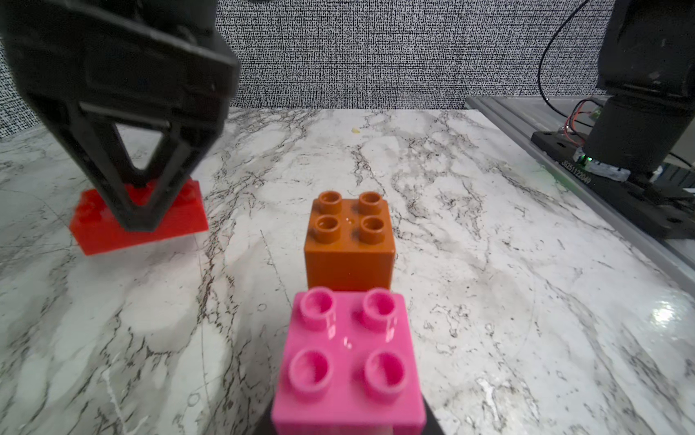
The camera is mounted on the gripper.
1. Camera-wise, point 404,242 or the orange brick at 348,242, which is closer? Tell me briefly.
The orange brick at 348,242 is in front.
2. closer one? point 75,336 / point 380,265
Tell me briefly.
Point 380,265 is in front.
3. In this image, is point 269,259 over 5 inches away from the camera? (yes/no)
yes
4. Does the camera see point 644,7 from a shorter distance than point 43,221? (yes/no)
no
